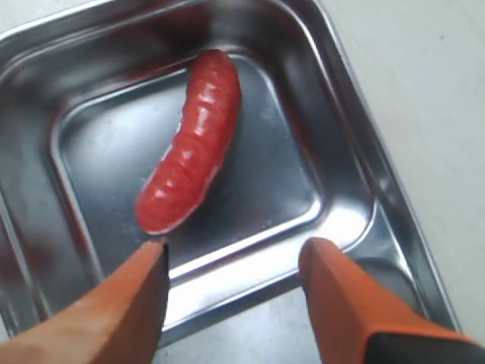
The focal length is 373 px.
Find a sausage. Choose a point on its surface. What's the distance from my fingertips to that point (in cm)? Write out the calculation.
Where the fingertips would meet: pixel (239, 265), depth ≈ 12.0 cm
Sausage: pixel (193, 144), depth ≈ 16.7 cm
Ahead = object depth - fingertip depth = 16.7 - 12.0 = 4.7 cm
Right of the fingertips ≈ -2.1 cm
Down from the fingertips ≈ -4.1 cm
Total distance = √(ahead² + right² + down²) = √(4.7² + (-2.1)² + (-4.1)²) = 6.6 cm
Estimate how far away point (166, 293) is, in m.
0.11
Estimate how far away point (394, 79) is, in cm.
20.9
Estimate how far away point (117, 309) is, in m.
0.08
